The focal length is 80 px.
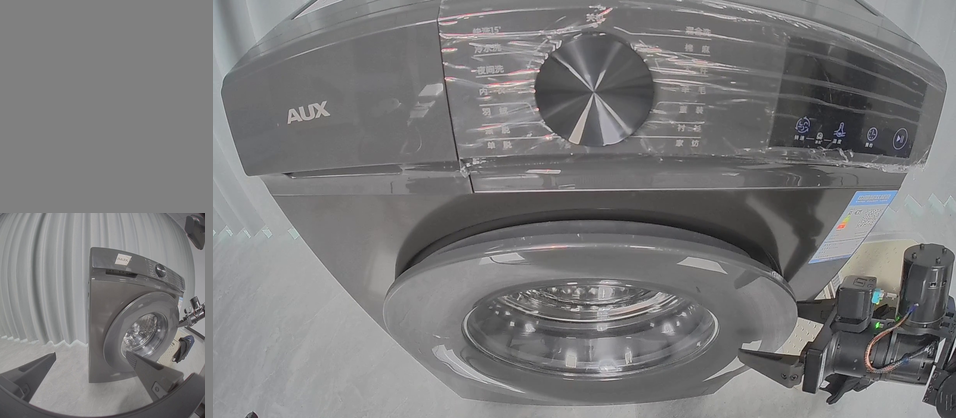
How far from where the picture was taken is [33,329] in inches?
28.26

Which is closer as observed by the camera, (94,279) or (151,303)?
(94,279)

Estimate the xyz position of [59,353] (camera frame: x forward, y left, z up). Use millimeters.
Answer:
(709, 475, -437)

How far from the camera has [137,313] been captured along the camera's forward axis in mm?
280

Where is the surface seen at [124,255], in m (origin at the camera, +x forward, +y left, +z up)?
(0.223, -0.087, 0.212)

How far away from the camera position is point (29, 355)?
0.54 meters

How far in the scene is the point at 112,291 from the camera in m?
0.26

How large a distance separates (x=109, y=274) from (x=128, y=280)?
0.235 feet

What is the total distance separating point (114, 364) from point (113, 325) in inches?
9.25

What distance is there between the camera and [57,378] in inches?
17.27

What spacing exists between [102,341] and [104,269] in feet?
0.92

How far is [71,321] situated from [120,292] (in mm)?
701

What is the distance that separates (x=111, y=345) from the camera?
0.30 meters

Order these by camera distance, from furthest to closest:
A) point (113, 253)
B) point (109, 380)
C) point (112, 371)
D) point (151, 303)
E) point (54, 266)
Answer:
point (54, 266) > point (109, 380) > point (112, 371) > point (151, 303) > point (113, 253)

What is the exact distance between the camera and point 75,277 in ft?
2.18

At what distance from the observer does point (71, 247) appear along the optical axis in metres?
0.56

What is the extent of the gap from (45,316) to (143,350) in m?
0.97

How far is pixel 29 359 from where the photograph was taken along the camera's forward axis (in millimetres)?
495

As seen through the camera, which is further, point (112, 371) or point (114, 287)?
point (112, 371)

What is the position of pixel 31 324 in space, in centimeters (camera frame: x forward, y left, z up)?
(68.4, 90.0, -11.4)

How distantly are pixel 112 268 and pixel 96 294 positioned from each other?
10.2cm

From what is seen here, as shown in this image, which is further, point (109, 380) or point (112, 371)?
point (109, 380)

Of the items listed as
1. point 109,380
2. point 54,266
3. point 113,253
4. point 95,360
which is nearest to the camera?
point 113,253
